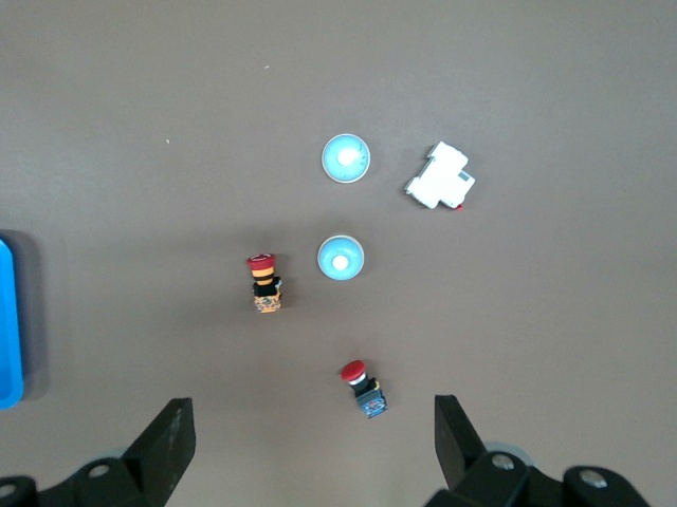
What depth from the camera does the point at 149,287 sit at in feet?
1.940

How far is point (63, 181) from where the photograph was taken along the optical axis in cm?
56.7

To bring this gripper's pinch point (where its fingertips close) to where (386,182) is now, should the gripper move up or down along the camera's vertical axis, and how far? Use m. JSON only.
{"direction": "up", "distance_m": 0.159}

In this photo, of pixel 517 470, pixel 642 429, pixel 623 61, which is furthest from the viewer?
pixel 642 429

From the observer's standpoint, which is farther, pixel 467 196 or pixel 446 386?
pixel 446 386

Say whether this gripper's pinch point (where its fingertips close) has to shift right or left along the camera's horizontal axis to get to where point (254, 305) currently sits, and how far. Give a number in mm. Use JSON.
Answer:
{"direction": "left", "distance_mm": 114}

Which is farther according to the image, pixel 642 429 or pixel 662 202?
pixel 642 429

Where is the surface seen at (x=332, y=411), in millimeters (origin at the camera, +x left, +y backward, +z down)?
(12, -620, 238)

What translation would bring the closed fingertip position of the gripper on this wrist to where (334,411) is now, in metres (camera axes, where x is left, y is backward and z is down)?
(-0.002, -0.456, 0.178)

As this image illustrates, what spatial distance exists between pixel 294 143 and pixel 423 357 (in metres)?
0.357

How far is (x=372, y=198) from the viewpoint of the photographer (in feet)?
1.846

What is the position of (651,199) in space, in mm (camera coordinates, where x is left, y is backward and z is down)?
(-422, -551, -76)

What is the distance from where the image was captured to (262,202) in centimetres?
56.7

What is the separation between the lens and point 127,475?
102mm

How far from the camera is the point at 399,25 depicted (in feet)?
1.709

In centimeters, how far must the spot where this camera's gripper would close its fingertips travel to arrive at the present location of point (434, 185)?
41.1

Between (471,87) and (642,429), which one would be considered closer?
(471,87)

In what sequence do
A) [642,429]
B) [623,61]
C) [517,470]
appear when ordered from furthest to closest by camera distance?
[642,429] → [623,61] → [517,470]

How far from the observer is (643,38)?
20.27 inches

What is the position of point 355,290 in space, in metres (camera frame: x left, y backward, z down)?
(-0.022, -0.586, 0.051)

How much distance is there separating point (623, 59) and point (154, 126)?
0.620 m

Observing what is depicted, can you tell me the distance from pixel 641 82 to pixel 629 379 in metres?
0.416

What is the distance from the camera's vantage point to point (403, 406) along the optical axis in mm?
616

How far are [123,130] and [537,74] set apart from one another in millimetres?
556

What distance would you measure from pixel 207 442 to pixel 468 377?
41.2 cm

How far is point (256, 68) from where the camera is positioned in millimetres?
535

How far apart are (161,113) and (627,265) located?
67.6cm
